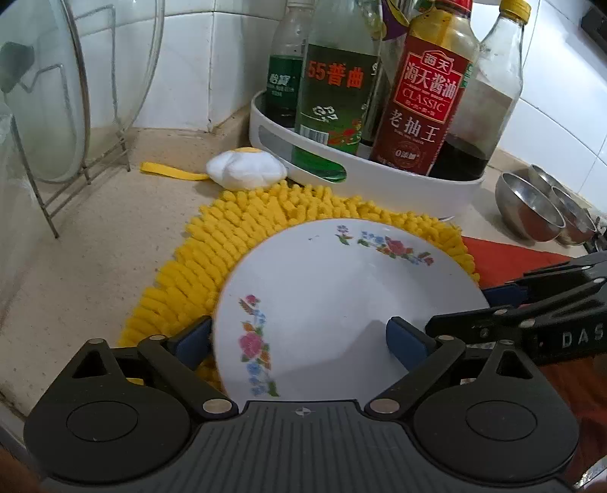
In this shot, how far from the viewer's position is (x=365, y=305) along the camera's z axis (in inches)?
6.26

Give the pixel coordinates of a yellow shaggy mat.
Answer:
(243, 235)

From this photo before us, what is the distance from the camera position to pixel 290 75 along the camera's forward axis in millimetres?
297

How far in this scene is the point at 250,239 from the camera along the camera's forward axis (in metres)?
0.192

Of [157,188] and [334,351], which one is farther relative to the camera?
[157,188]

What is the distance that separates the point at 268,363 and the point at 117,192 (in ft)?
0.766

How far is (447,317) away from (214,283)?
0.135m

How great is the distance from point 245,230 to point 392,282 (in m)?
0.107

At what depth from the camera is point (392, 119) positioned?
0.218 m

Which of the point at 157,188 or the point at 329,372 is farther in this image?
the point at 157,188

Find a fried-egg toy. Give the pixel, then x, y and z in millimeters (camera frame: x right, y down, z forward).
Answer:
(247, 169), at (-44, -68, 213)

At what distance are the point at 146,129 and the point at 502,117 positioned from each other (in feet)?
1.228

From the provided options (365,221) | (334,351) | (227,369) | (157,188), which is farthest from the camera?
(157,188)

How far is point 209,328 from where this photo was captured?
12.9 cm

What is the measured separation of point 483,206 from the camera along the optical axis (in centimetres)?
33.3

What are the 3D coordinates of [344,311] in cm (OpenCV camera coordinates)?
(2.3, 3.1, 15.5)

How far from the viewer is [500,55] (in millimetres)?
159

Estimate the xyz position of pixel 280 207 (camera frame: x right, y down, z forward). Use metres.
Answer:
(-0.018, -0.037, 0.217)

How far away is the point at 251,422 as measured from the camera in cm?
5.4
